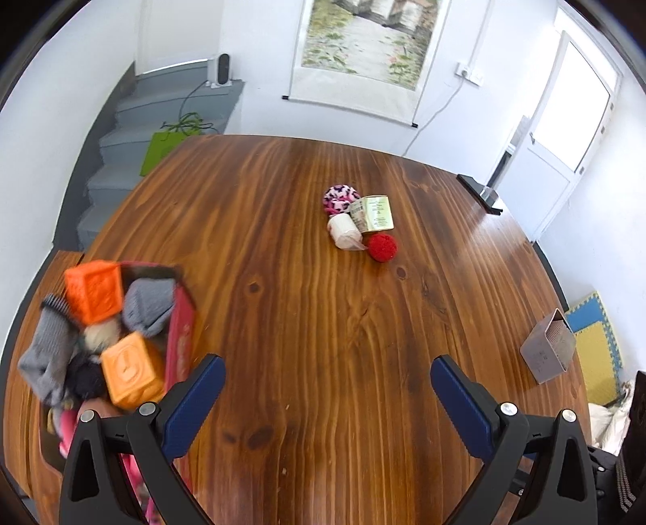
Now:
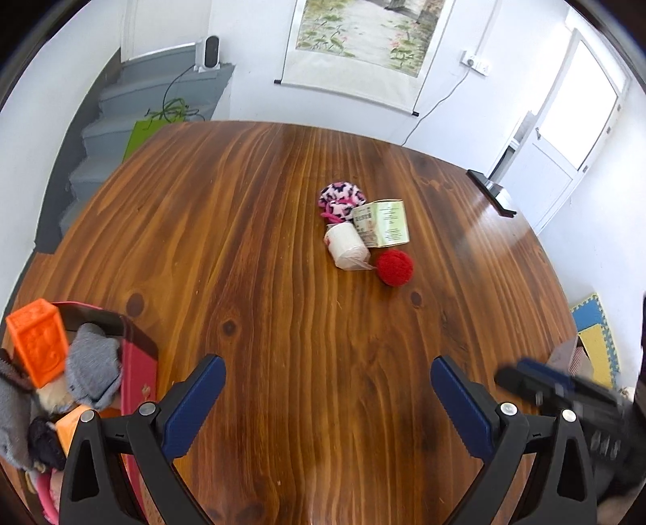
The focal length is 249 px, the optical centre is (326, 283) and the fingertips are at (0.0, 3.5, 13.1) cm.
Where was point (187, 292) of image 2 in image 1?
[220, 263]
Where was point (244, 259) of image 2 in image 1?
[265, 241]
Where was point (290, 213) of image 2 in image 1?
[300, 209]
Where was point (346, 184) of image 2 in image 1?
[345, 186]
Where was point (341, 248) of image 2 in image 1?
[340, 231]
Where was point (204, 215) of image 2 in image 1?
[232, 209]
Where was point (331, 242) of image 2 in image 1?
[332, 228]
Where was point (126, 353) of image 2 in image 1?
[178, 293]
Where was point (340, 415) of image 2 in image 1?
[338, 353]
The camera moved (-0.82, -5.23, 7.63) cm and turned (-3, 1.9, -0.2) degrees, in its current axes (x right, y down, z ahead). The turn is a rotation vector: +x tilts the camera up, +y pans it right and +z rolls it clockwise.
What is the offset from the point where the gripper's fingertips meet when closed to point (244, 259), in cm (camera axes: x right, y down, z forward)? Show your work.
In image 1: (265, 241)
Lens distortion: small
Without the rotation = (265, 241) rotated by (3, -1.9, 0.2) degrees = (256, 227)
Disparity in y = 227 - 259 = -32 px
Pixels from centre = 227 - 283 = -56 px
Depth = (focal length × move down - pixels from centre × move ahead) / disparity = (249 × (-5.23) - (-56) × 7.63) / (-32) = (-1302.27 - (-427.28)) / (-32) = -874.99 / (-32) = 27.3 cm
Right of the camera ≈ -9.4 cm
Down from the camera ≈ -2.7 cm
From the fingertips = (right, down, depth) - fingertips = (-9.4, -2.7, 27.3) - (0.0, 3.5, 13.1) = (-9.4, -6.2, 14.2) cm
Would closing now pinch that exact spot? no
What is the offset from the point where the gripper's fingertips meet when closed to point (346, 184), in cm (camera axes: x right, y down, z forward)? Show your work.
In image 1: (345, 186)
Lens distortion: too large to triangulate
Depth ≈ 30.9 cm
Right of the camera ≈ 2.6 cm
Down from the camera ≈ -13.1 cm
From the fingertips = (right, down, depth) - fingertips = (2.6, -13.1, 30.9) - (0.0, 3.5, 13.1) = (2.6, -16.6, 17.8) cm
Would closing now pinch that exact spot? no
